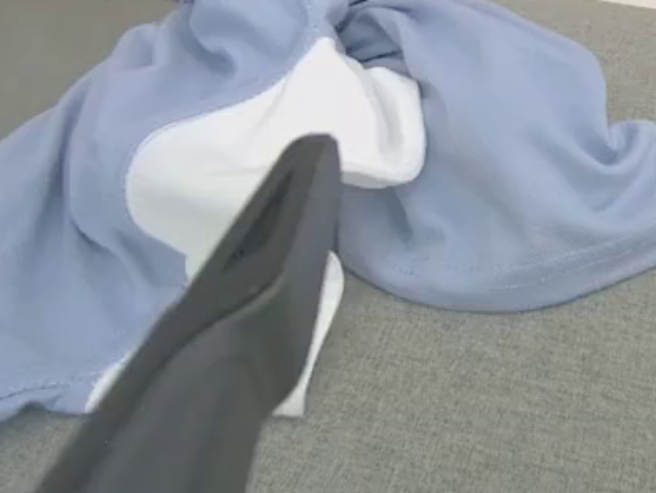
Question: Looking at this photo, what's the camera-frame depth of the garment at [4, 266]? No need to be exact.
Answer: 12 inches

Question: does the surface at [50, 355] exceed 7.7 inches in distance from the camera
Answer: Yep

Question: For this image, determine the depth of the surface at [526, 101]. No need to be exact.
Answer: 11 inches

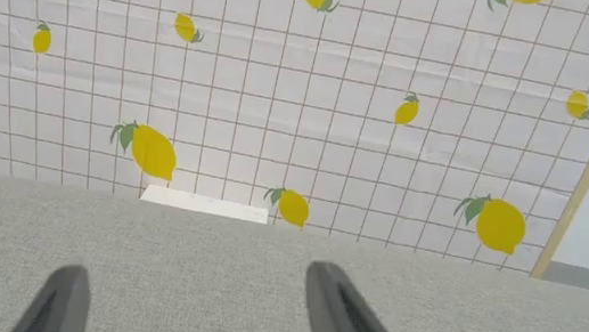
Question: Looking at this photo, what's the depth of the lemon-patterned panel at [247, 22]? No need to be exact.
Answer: 34 inches

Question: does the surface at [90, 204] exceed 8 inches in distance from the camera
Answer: Yep

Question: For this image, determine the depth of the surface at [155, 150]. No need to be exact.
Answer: 37 inches

